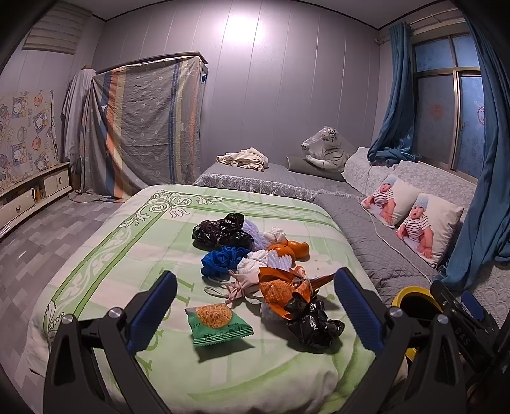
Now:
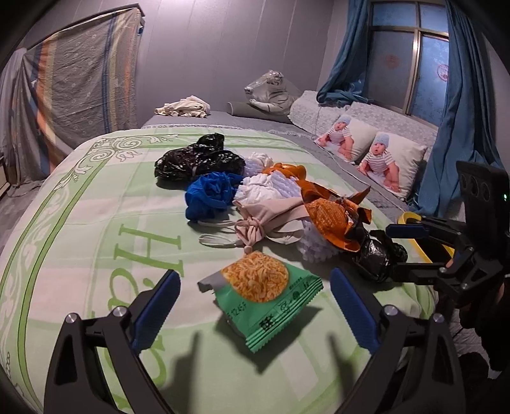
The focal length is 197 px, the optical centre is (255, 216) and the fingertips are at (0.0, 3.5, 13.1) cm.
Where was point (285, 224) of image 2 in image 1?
[257, 291]
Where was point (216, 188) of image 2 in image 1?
[222, 259]
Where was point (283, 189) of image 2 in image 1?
[272, 265]
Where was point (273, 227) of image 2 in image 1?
[250, 291]
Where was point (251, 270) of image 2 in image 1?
[211, 310]
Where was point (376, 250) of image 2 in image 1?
[312, 323]
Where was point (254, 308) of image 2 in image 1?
[204, 328]
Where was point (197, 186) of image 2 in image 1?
[209, 257]
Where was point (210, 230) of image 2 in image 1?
[214, 284]
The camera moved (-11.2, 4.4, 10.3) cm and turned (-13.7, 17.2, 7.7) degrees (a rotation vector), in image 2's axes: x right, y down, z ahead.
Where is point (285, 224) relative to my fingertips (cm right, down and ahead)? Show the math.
Same point in image 1: (257, 291)
Lens distortion: small
Without the rotation = (257, 291) rotated by (13.7, -17.2, -7.7) degrees = (205, 245)
Shift in x = 205 - 285 = -80 px
Pixels from centre = 205 - 255 = -50 px
Depth = (focal length × move right - pixels from centre × move ahead) / shift = (197 × (-11.2) - (-50) × 10.3) / (-80) = (-2206.4 - (-515)) / (-80) = -1691.4 / (-80) = 21.1 cm
Right of the camera = (x - centre x) × depth / focal length = (285 - 255) × 21.1 / 197 = 3.2 cm
Down from the camera = (y - centre y) × depth / focal length = (224 - 216) × 21.1 / 197 = 0.9 cm
Offset = (right, down, depth) - fingertips = (3.2, 0.9, 21.1) - (0.0, 3.5, 13.1) = (3.2, -2.6, 8.0) cm
If I closed now, would that point be between the fingertips? no
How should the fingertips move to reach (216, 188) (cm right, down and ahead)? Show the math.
Same point in image 1: (222, 259)
Lens distortion: small
Without the rotation = (222, 259) rotated by (13.7, -17.2, -7.7) degrees = (161, 221)
Shift in x = 161 - 216 = -55 px
Pixels from centre = 161 - 255 = -94 px
Depth = (focal length × move right - pixels from centre × move ahead) / shift = (197 × (-11.2) - (-94) × 10.3) / (-55) = (-2206.4 - (-968.2)) / (-55) = -1238.2 / (-55) = 22.5 cm
Right of the camera = (x - centre x) × depth / focal length = (216 - 255) × 22.5 / 197 = -4.5 cm
Down from the camera = (y - centre y) × depth / focal length = (188 - 216) × 22.5 / 197 = -3.2 cm
Offset = (right, down, depth) - fingertips = (-4.5, -3.2, 22.5) - (0.0, 3.5, 13.1) = (-4.5, -6.7, 9.4) cm
If I closed now, would that point be between the fingertips? no
